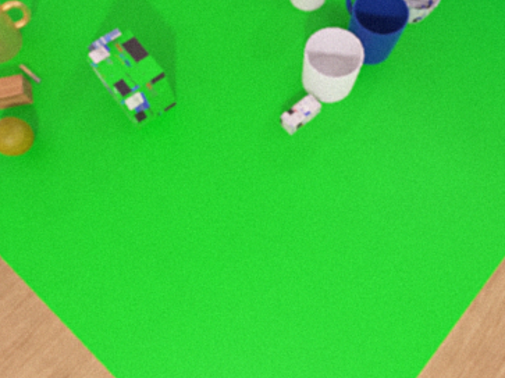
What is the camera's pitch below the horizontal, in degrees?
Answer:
73°
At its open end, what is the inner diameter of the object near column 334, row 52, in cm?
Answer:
8.4 cm
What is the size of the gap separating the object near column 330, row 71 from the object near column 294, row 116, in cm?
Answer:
1.0 cm
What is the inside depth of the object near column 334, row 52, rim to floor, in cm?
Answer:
7.0 cm
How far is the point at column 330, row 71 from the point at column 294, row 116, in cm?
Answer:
11.2 cm
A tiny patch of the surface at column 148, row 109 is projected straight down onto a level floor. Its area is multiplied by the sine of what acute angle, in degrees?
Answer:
0°
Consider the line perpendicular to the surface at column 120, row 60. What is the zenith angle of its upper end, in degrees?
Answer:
0°
